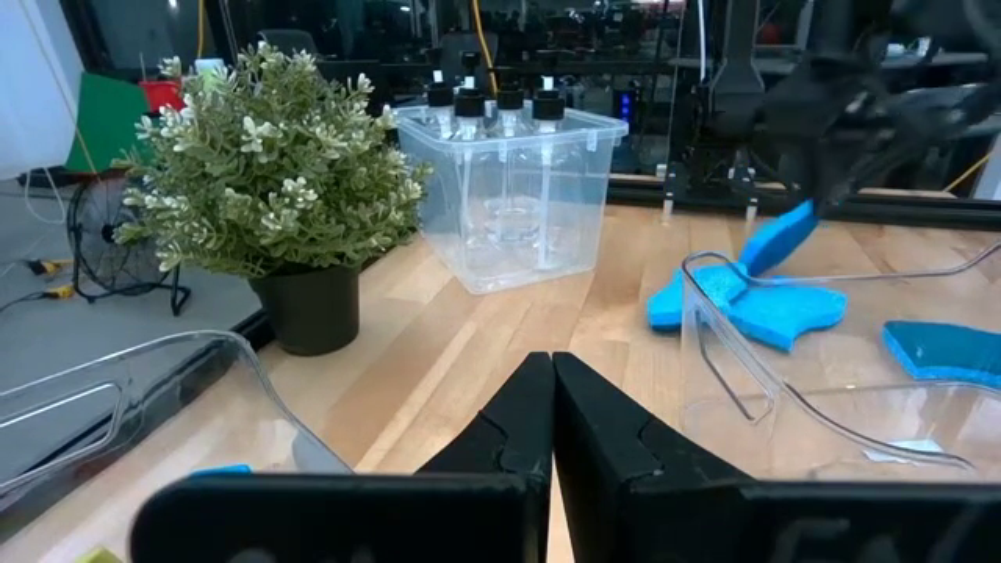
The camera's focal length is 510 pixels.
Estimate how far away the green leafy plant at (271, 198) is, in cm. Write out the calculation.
True size ≈ 14.6 cm
Endpoints: (265, 276), (283, 54)
Size in pixels = √((283 - 265)² + (276 - 54)²) = 223 px
Distance = focal length × true size / size in pixels = 510 × 14.6 / 223 = 33.4 cm
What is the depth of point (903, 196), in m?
0.69
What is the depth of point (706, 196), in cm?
69.9
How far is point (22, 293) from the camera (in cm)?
260.4
